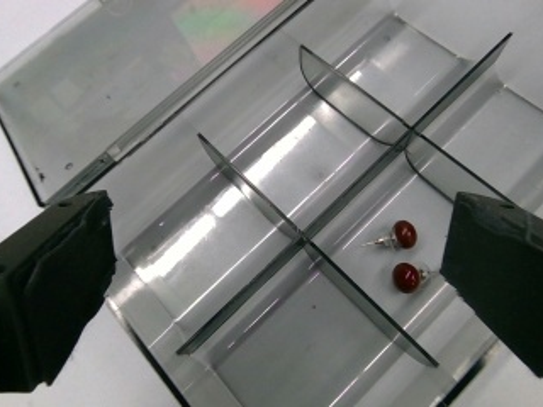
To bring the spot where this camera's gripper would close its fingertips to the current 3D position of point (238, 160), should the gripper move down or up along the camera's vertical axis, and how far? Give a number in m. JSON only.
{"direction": "up", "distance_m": 0.022}

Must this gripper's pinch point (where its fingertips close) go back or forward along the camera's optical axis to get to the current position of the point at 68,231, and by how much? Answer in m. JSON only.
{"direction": "back", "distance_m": 0.046}

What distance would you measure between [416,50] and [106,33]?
0.168m

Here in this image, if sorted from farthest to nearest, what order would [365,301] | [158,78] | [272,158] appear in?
[158,78]
[272,158]
[365,301]

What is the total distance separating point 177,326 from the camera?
5.94 inches

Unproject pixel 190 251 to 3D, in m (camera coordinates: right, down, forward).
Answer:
(-0.035, 0.021, 0.160)

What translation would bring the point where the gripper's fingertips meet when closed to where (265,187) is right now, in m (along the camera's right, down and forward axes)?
(-0.008, -0.009, 0.055)

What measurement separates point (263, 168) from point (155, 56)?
0.091m

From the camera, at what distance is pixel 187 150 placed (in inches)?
6.91

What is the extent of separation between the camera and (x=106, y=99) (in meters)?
0.190

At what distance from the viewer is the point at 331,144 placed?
6.71 inches

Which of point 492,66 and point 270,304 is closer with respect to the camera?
point 270,304

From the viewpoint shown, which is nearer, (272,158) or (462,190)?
(462,190)

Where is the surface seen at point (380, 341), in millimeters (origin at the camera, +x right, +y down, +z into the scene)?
(42, 53, 143)

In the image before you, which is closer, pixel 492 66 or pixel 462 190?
pixel 462 190

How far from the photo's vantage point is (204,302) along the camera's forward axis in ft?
0.501

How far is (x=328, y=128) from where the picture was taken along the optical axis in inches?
6.82

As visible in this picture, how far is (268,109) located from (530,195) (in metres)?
0.119

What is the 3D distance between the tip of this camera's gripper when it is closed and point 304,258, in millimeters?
48

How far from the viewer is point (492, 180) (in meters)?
0.160

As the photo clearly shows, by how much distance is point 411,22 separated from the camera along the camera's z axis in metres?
0.190

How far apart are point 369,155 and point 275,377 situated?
0.334 feet

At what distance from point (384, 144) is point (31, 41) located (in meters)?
0.207

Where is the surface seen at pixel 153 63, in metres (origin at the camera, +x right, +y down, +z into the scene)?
(-0.064, -0.075, 0.195)

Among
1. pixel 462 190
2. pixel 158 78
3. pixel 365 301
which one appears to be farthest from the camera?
pixel 158 78

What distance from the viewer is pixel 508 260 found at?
6.8cm
